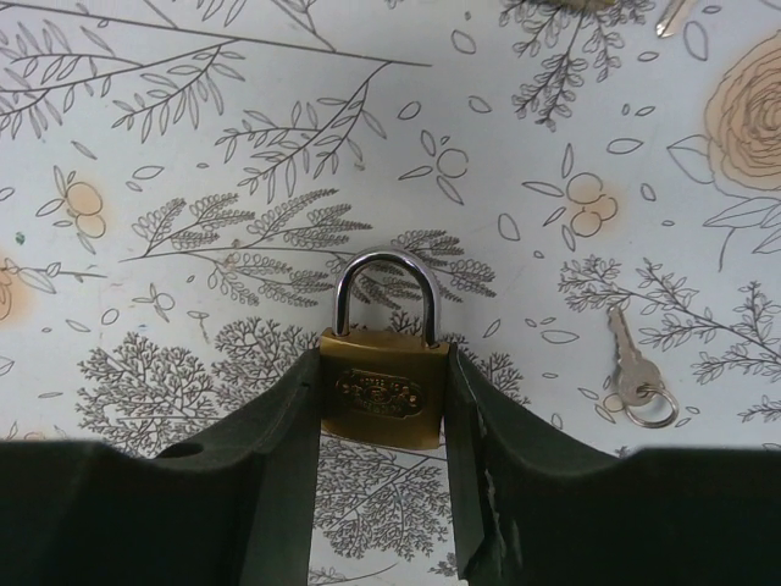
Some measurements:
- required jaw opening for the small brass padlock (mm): 36
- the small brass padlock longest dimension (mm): 58
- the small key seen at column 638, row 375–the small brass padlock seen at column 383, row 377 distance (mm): 82
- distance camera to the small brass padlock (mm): 135
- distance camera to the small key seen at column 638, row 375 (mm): 151
